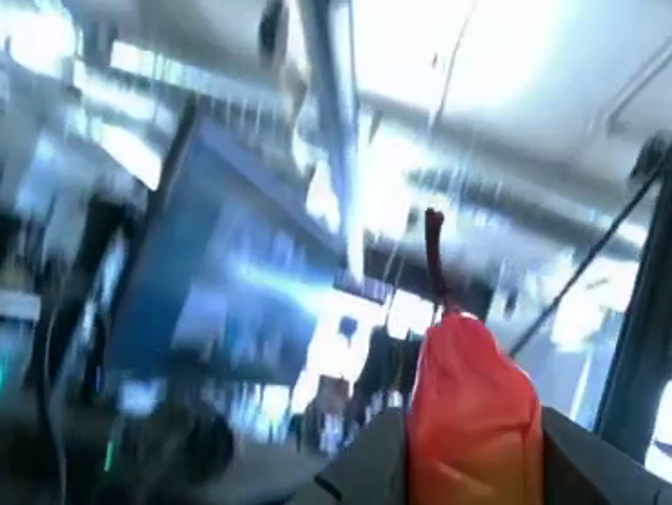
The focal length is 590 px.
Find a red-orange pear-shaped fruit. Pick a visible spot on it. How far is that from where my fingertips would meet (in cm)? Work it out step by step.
Where the fingertips would meet: pixel (471, 428), depth ≈ 11.0 cm
Red-orange pear-shaped fruit: pixel (471, 429), depth ≈ 8.7 cm
Forward = object depth - fingertip depth = 8.7 - 11.0 = -2.3 cm
Right of the fingertips ≈ -0.2 cm
Down from the fingertips ≈ -0.4 cm
Distance = sqrt(forward^2 + right^2 + down^2) = sqrt((-2.3)^2 + (-0.2)^2 + (-0.4)^2) = 2.3 cm
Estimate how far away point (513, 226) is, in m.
4.329
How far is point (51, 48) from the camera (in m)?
4.214
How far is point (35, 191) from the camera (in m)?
4.636
